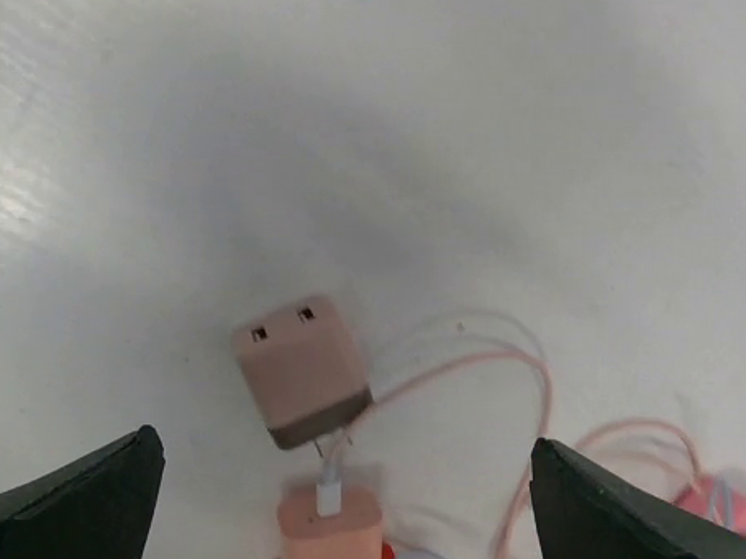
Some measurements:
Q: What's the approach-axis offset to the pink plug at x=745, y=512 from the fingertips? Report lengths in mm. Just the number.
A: 81
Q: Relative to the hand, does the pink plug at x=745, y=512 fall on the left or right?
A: right
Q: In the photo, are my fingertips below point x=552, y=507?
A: no
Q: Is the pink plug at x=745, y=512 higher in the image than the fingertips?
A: no
